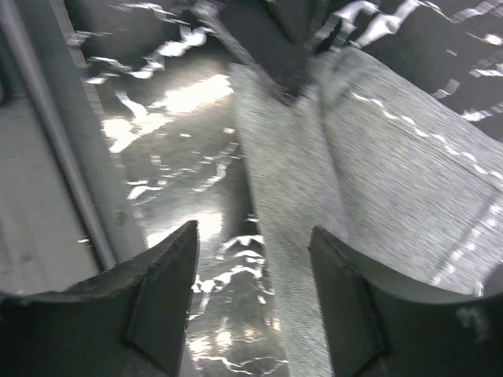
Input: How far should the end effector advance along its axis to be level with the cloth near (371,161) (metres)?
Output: 0.065 metres
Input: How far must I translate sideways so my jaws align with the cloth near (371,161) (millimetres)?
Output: 80 millimetres right
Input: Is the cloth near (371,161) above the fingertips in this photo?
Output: yes
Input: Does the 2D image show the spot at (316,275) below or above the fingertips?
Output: below
